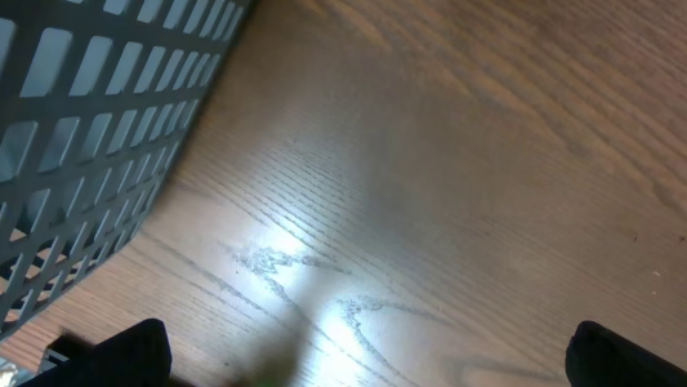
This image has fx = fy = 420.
Would you say pixel [201, 200] lies more than 90 cm from where the camera is? Answer yes or no. -> no
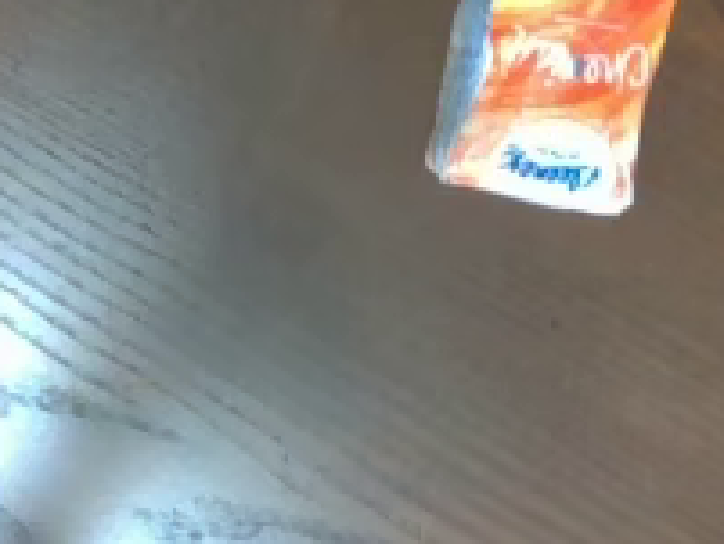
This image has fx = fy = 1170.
Would you say pixel [214, 506] lies more than 26 cm from where the camera is? Answer yes or no. -> yes
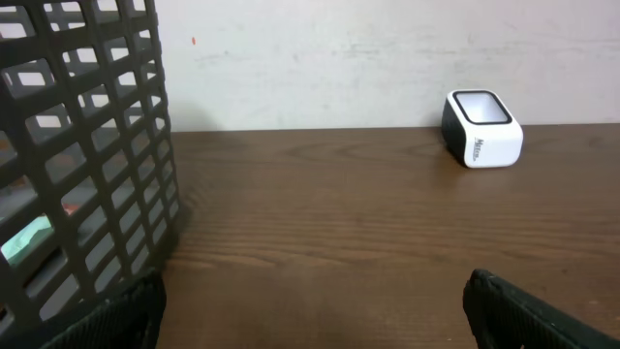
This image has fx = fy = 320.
Would you say pixel [108, 226] lies more than 9 cm from where the camera is? Answer yes or no. -> yes
